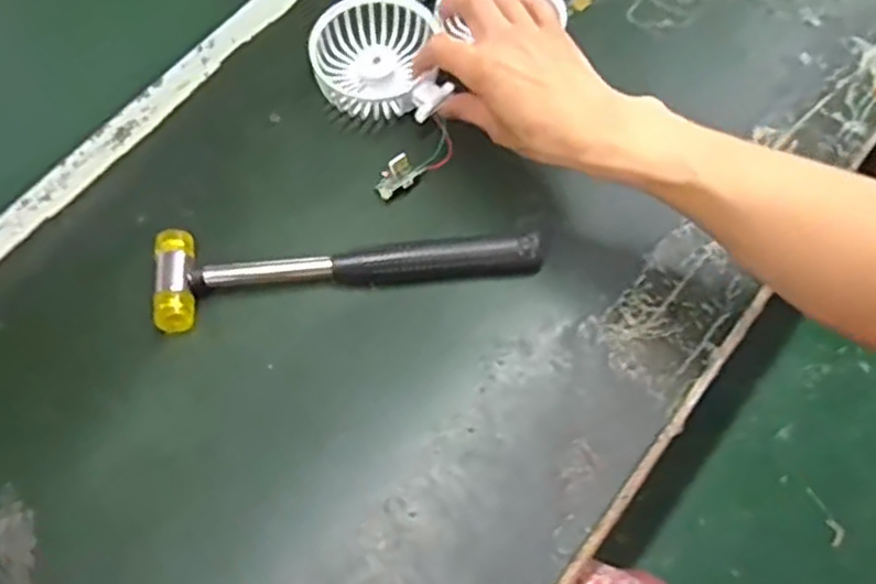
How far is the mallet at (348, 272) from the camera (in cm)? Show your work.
Edge pixels: (152, 275), (536, 272)
Real span ≈ 24.2 cm
Span in pixels = √((536 − 152)² + (275 − 272)²) = 384 px
Focal length ≈ 740 px
Depth = focal length × real span / span in pixels = 740 × 24.2 / 384 = 46.6 cm
